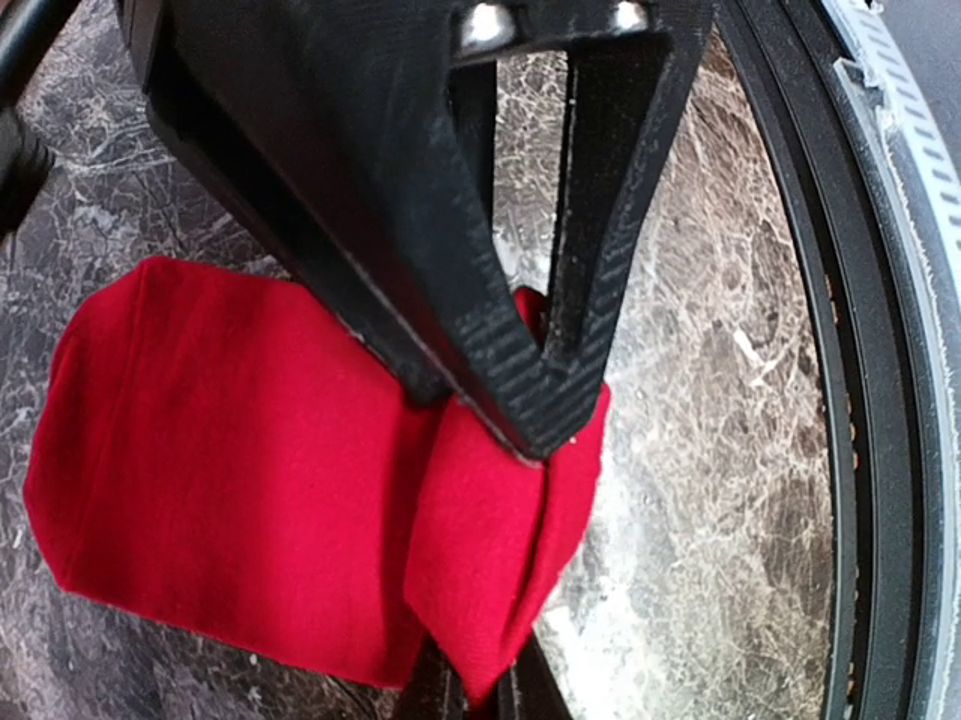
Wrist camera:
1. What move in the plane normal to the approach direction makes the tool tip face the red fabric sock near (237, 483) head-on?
left 4.9 cm, up 2.2 cm
